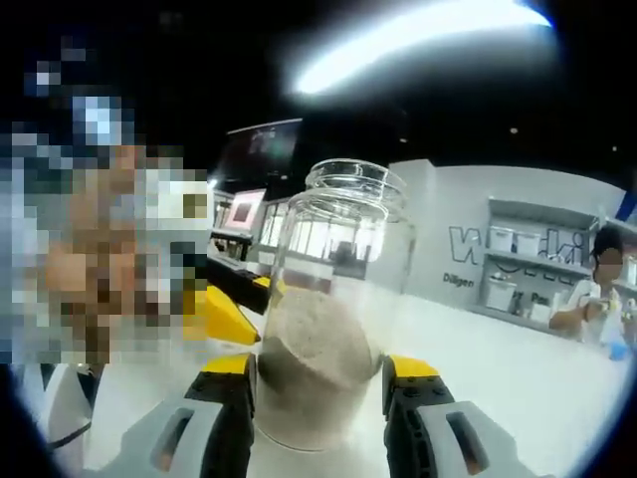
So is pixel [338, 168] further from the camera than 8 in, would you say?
No.

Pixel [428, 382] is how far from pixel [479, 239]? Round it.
roughly 110 in

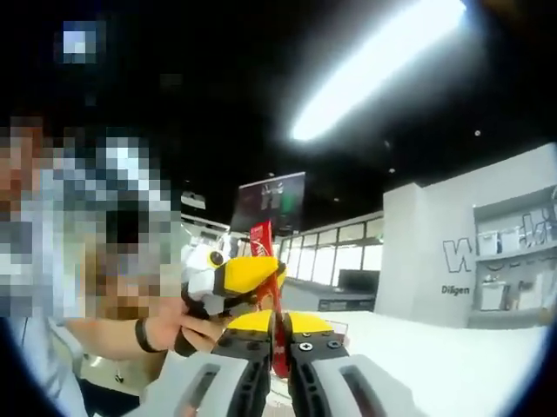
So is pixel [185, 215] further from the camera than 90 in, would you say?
Yes.

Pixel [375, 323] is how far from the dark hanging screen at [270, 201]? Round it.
roughly 37 in

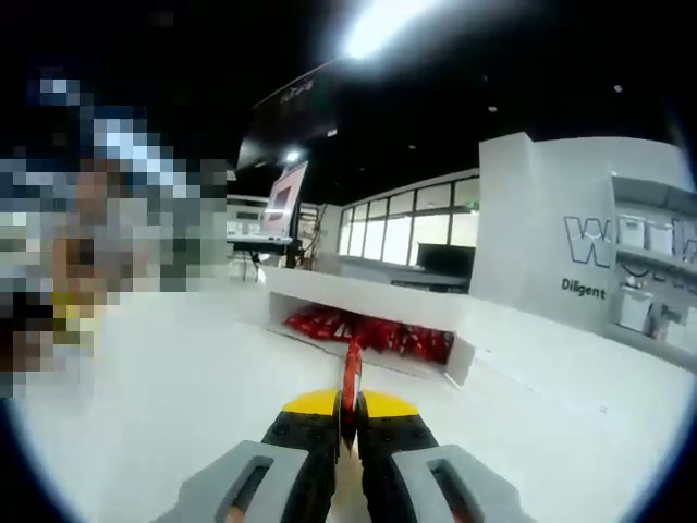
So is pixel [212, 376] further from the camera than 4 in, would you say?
Yes.

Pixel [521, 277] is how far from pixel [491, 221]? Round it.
roughly 27 in

